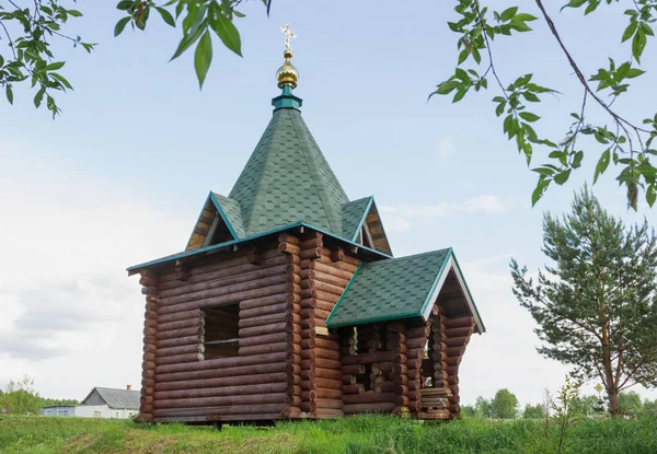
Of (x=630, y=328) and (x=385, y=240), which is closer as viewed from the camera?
(x=385, y=240)

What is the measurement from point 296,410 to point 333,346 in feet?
6.34

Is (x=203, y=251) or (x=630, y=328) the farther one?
(x=630, y=328)

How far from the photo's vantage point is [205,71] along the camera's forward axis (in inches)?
90.9

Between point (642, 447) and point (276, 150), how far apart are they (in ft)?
41.0

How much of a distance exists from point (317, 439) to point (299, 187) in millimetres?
8174

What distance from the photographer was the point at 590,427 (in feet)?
34.2

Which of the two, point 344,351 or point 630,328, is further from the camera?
point 630,328

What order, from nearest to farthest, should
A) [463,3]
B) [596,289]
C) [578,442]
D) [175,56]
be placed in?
[175,56] < [463,3] < [578,442] < [596,289]

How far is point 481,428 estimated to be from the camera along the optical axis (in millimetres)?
11711

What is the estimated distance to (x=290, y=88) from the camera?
20281 mm

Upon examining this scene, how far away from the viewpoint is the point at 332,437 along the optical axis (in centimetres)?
1118

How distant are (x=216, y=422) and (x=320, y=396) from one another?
9.56ft

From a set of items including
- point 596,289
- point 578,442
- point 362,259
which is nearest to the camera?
point 578,442

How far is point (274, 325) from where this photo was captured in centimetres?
1434

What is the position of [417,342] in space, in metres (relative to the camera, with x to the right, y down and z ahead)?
(1.94, 2.53, 13.78)

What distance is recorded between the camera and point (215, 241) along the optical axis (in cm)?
1691

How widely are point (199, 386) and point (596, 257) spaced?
1879 cm

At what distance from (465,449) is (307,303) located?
16.7 feet

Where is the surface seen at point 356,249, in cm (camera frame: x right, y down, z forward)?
(70, 57, 1576)

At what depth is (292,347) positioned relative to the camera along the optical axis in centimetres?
1374

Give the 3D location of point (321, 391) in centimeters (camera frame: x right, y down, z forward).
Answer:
(-16, 366, 1409)

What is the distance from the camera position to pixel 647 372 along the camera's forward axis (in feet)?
89.0
